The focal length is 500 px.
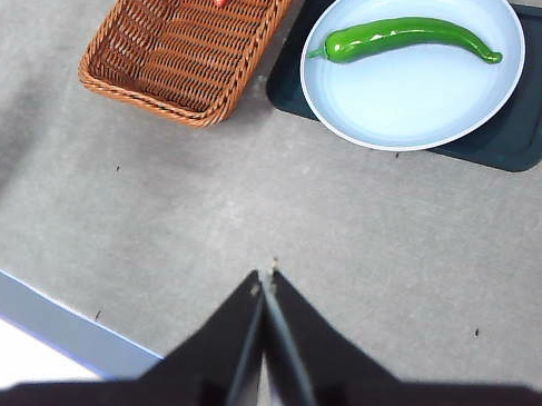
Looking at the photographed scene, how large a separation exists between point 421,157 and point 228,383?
0.416 m

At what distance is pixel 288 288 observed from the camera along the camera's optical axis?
117 mm

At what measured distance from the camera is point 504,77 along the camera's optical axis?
0.443 meters

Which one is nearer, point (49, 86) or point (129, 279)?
point (129, 279)

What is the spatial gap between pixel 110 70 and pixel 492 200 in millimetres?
417

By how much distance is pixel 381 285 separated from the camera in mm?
435

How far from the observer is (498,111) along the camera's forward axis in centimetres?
45.1

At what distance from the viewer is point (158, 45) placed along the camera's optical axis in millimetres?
582

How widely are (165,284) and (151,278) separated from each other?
16 mm

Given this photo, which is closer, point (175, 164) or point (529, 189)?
point (529, 189)

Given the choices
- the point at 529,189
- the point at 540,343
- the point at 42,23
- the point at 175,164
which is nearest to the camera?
the point at 540,343

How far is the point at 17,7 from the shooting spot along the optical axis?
0.694m

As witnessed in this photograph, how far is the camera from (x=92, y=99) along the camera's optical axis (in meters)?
0.599

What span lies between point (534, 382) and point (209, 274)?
28.2cm

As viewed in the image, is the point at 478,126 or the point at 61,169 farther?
the point at 61,169

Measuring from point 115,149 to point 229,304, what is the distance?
49.4 centimetres

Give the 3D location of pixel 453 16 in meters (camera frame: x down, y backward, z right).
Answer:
(-0.182, -0.486, 0.177)

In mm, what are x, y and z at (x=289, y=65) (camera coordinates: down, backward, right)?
(-147, -529, 20)

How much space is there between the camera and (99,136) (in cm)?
57.8

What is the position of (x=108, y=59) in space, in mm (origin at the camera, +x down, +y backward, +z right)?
(-160, -553, -181)

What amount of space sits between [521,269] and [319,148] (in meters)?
0.205

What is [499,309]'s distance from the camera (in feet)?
1.325

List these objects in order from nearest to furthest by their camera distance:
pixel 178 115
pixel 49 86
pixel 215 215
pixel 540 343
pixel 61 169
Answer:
1. pixel 540 343
2. pixel 178 115
3. pixel 215 215
4. pixel 61 169
5. pixel 49 86
